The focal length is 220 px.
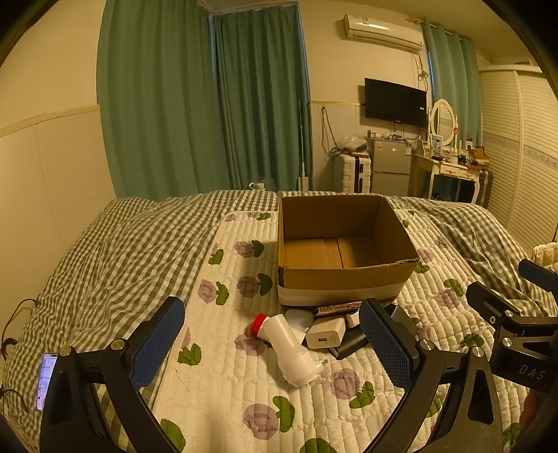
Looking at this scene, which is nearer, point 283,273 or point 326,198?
point 283,273

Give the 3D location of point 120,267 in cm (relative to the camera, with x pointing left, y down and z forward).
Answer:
(28.9, 5.6, 33.8)

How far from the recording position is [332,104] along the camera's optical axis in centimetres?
178.0

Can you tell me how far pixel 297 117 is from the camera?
194.7 cm

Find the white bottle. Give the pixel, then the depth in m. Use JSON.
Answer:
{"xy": [289, 343], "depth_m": 0.245}

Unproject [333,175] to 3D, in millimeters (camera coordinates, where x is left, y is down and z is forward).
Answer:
(-629, -635, 2014)

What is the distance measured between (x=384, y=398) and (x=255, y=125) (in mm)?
2331

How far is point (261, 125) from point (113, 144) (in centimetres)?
162.0

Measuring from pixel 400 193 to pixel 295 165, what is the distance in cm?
112.1

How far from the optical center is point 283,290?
30.6cm

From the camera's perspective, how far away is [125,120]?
0.77m

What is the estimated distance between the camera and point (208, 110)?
65.10 inches

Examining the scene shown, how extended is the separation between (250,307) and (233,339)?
7.1cm

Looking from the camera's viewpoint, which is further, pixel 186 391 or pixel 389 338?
pixel 186 391

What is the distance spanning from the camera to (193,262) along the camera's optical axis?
0.36 meters

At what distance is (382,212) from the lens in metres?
0.40

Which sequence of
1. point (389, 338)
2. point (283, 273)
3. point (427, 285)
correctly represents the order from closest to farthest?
point (389, 338) < point (283, 273) < point (427, 285)

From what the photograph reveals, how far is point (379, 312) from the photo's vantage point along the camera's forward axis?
8.7 centimetres

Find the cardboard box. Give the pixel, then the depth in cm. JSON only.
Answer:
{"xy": [345, 275], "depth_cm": 27.4}

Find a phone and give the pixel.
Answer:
(45,380)
